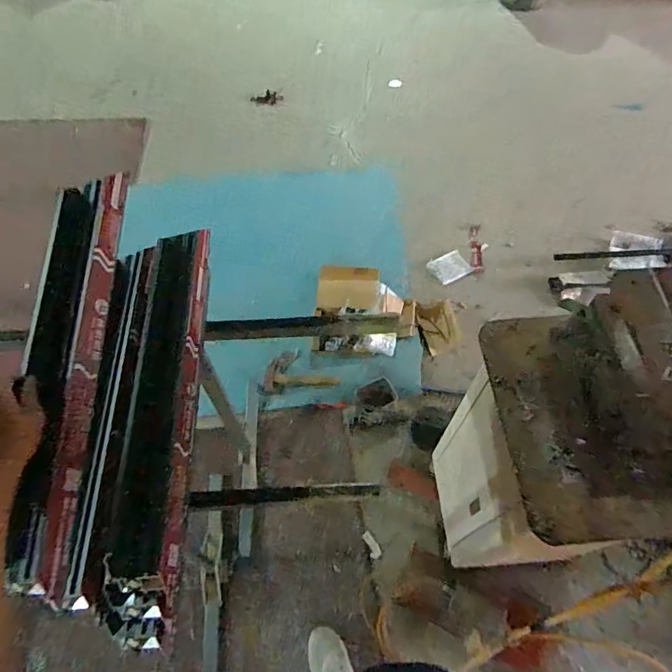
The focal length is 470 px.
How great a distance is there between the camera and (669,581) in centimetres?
147.6

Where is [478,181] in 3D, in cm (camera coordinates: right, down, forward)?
(78.5, -85.6, 261.3)

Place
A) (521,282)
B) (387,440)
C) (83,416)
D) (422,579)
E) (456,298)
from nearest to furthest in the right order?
(83,416) < (422,579) < (387,440) < (456,298) < (521,282)

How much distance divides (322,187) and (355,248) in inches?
12.31

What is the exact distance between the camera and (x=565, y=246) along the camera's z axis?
2.45 metres

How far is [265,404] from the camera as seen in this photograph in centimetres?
180.9

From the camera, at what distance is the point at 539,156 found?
258.8 centimetres

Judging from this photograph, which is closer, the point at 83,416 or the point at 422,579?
the point at 83,416

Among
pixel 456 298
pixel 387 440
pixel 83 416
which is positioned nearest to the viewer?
pixel 83 416

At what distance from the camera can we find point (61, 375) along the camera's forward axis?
62.8 cm

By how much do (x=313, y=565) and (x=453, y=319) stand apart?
3.558 ft

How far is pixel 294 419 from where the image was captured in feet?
5.88

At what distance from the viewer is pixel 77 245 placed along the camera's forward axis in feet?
2.43

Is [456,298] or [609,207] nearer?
[456,298]

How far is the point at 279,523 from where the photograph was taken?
156.5 cm

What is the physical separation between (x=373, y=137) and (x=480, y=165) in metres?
0.62

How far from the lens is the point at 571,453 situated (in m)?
0.81

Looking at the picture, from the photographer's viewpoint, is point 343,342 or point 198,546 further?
point 343,342

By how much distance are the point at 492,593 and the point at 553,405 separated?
2.794ft

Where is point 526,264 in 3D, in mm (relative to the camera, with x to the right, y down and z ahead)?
(980, -369, 2434)

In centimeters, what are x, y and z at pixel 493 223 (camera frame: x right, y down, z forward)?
(82.9, -59.2, 249.1)

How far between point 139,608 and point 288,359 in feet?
4.23

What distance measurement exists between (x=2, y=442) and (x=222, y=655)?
1.19m
